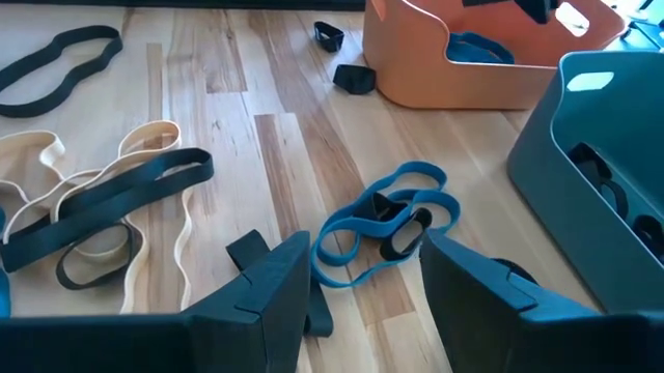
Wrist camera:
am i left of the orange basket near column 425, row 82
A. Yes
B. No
A.
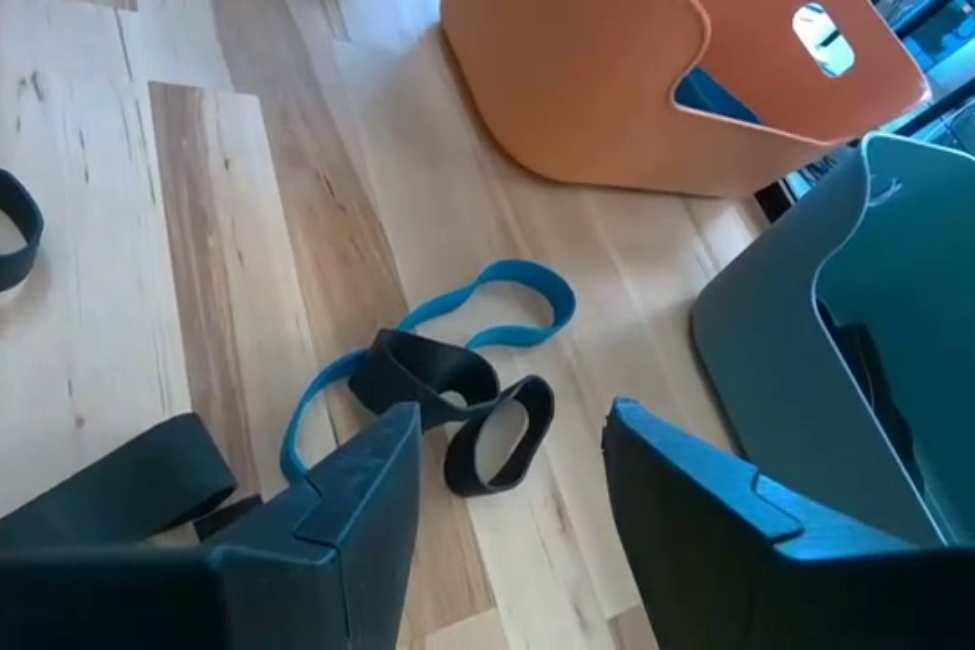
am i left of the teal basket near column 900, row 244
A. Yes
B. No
A.
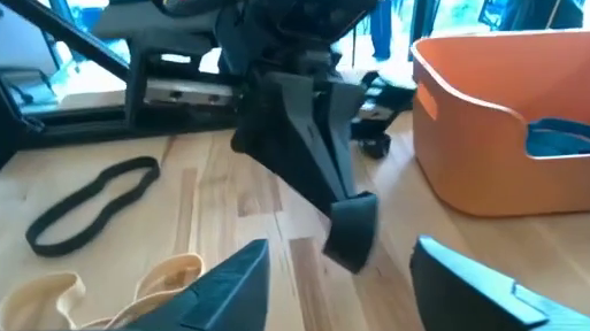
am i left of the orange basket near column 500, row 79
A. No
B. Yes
B.
